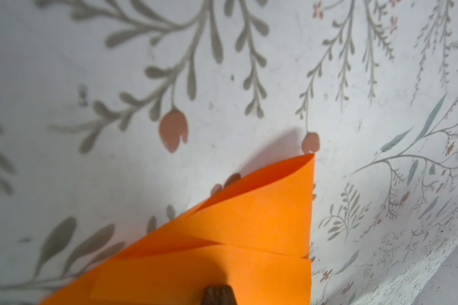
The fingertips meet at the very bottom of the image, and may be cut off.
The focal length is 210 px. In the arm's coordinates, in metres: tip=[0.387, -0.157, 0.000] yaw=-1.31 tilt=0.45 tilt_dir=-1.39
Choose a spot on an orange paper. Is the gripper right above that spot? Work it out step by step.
Orange paper: pixel (238, 241)
Spot straight below the gripper: (213, 291)
Offset right in the image ≈ 0.010 m
Offset up in the image ≈ 0.027 m
Image right, in the arm's axes = (cos(yaw), sin(yaw)) = (cos(-1.31), sin(-1.31)) = (0.258, -0.966)
Image up, in the arm's axes = (-sin(yaw), cos(yaw)) = (0.966, 0.258)
Move = offset right * image right + offset up * image up = 0.010 * (0.258, -0.966) + 0.027 * (0.966, 0.258) = (0.029, -0.003) m
Goal = tip + move = (0.387, -0.157) + (0.029, -0.003) = (0.416, -0.160) m
Length of the move = sqrt(0.029^2 + (-0.003)^2) = 0.029 m
Lined up (within 0.02 m)? 0.029 >= 0.02, so no
